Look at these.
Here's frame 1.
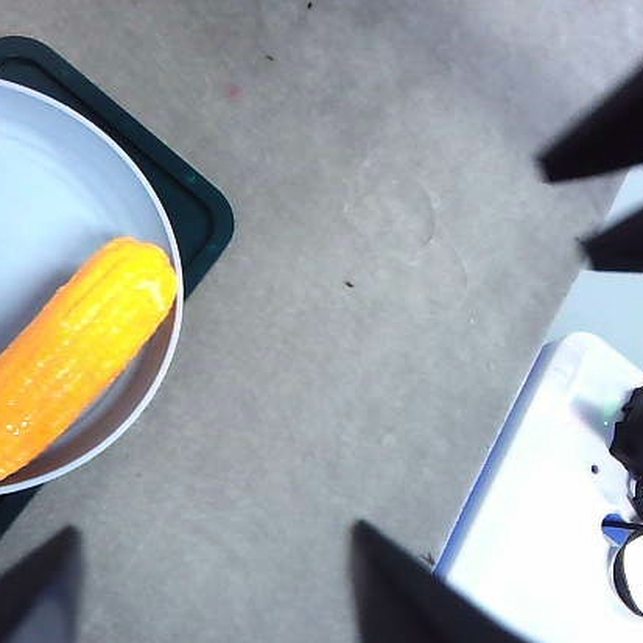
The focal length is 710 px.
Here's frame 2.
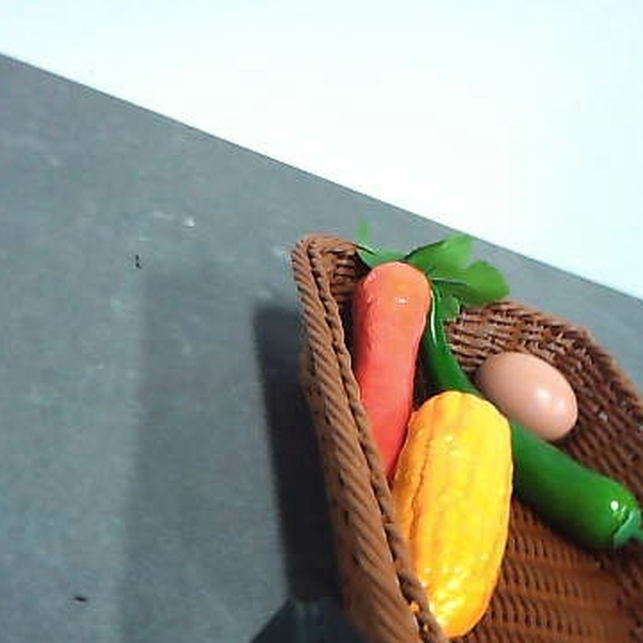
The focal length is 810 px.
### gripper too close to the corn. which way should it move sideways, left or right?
left

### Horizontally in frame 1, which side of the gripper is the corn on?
left

